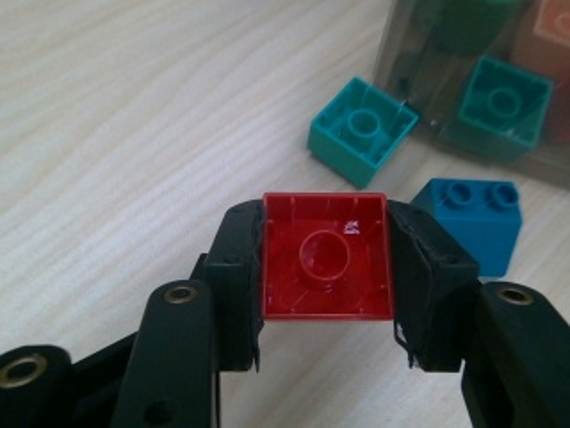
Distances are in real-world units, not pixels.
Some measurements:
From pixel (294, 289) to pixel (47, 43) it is 18 centimetres.
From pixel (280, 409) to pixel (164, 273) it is 7 centimetres.
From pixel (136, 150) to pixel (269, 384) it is 11 centimetres.
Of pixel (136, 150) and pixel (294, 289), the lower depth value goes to pixel (294, 289).
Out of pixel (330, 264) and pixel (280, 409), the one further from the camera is pixel (280, 409).
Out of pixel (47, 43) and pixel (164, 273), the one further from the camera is pixel (47, 43).
